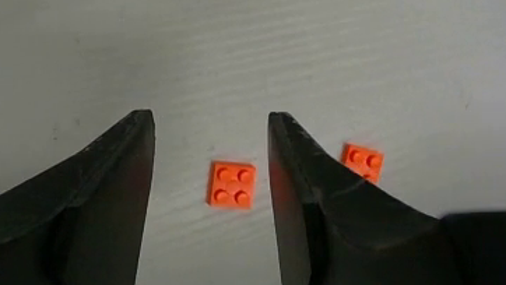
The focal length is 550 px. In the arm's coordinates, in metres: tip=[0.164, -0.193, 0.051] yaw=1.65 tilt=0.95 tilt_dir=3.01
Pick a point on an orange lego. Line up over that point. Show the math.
Orange lego: pixel (232, 185)
Going straight down, the gripper lands at: (184, 112)
Error right in the image ≈ 0.018 m
Error up in the image ≈ -0.028 m
Image right, in the arm's axes = (cos(yaw), sin(yaw)) = (cos(1.65), sin(1.65)) = (-0.079, 0.997)
Image up, in the arm's axes = (-sin(yaw), cos(yaw)) = (-0.997, -0.079)
Move = error right · image right + error up · image up = 0.018 · (-0.079, 0.997) + (-0.028) · (-0.997, -0.079) = (0.026, 0.020) m
Goal = tip + move = (0.164, -0.193) + (0.026, 0.020) = (0.190, -0.173) m
Distance to move = √(0.026² + 0.020²) = 0.033 m
Lined up already (within 0.02 m)? 0.033 ≥ 0.02, so no
